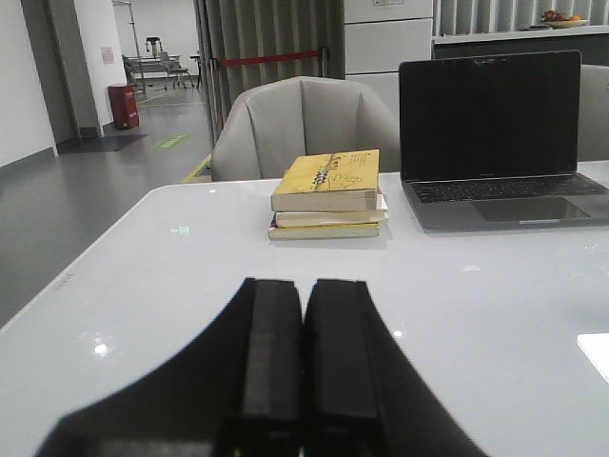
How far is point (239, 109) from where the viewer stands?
41.69 inches

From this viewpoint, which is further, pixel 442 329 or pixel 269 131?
pixel 269 131

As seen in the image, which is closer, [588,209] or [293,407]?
[293,407]

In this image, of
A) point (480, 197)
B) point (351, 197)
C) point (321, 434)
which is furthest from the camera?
point (480, 197)

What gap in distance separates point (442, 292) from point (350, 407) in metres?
0.445

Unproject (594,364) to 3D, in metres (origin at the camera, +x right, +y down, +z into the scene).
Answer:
(0.230, 0.123, 0.377)

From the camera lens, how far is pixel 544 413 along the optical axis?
333 millimetres

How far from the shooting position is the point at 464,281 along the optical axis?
0.511 m

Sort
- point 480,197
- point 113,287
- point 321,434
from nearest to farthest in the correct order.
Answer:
point 321,434 < point 113,287 < point 480,197

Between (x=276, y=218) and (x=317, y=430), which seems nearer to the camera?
(x=317, y=430)

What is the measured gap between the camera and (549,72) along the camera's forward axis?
2.548 ft

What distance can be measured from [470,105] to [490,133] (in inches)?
2.36

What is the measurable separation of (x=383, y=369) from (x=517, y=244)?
1.845ft

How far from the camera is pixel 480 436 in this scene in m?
0.319

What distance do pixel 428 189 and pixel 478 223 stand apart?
0.144 m

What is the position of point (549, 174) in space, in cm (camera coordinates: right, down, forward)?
(41.7, -5.9, 80.7)

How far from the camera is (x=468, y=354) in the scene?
1.306 ft

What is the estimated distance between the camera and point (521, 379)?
36.6 centimetres

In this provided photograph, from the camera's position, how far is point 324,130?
3.834ft

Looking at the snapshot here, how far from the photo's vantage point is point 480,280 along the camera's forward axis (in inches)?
20.13

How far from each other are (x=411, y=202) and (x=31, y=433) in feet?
1.840

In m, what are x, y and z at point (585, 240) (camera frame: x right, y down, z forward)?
(0.346, 0.038, 0.583)

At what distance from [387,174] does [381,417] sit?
33.39 inches
